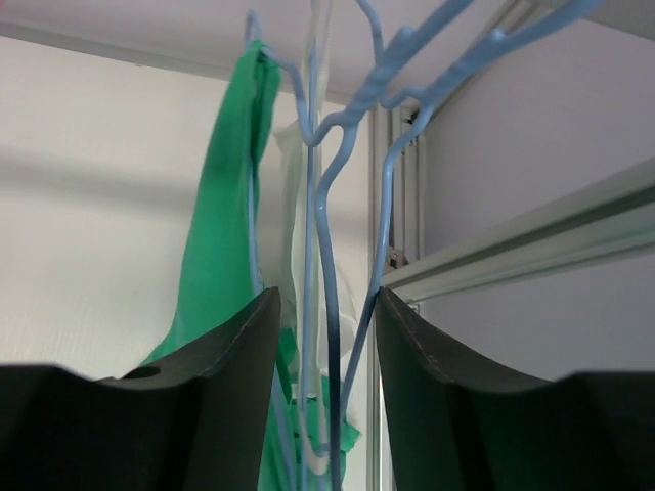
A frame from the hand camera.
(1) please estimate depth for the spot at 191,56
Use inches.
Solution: Approx. 22.8 inches.
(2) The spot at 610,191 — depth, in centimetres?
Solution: Approx. 22.0 centimetres.
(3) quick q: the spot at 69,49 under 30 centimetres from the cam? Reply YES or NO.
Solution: NO.
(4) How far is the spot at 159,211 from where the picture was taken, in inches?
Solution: Approx. 20.6 inches.
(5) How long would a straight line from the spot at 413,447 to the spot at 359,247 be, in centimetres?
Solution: Approx. 50.7 centimetres.
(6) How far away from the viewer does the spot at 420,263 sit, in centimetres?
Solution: Approx. 43.3 centimetres.
